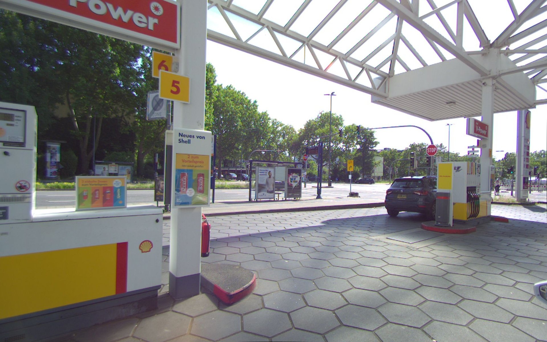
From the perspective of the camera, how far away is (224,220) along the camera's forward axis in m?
8.27

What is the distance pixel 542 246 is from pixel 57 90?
40.2m

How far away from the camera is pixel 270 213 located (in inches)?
394

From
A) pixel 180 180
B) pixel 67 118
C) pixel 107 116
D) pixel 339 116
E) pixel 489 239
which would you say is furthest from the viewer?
pixel 339 116

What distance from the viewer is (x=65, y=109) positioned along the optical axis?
38464mm

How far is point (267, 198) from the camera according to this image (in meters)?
17.4

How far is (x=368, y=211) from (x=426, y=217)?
2428 mm

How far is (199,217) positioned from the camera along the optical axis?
8734 mm

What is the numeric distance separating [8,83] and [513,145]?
4263cm

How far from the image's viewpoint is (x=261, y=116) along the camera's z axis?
199ft

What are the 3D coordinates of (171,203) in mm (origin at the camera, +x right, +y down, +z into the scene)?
(-1159, 327, 3120)

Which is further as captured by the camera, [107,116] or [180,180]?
[107,116]

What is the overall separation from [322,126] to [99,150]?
5009cm

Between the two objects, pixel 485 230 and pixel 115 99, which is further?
pixel 115 99

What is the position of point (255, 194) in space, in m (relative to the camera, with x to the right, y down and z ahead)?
(-1.18, 1.22, 16.32)

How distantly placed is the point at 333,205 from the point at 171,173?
35.8 ft

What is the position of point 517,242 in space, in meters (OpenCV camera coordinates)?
(5.60, 1.54, 6.48)

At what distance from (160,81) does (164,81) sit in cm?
5

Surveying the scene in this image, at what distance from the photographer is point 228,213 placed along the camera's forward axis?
950 cm

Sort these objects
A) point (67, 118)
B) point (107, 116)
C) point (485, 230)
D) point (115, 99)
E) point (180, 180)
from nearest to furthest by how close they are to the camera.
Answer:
point (180, 180) < point (485, 230) < point (115, 99) < point (67, 118) < point (107, 116)

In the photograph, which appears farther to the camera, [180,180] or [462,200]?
[462,200]

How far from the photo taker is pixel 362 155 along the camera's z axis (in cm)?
7336

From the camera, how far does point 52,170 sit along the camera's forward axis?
3177 cm
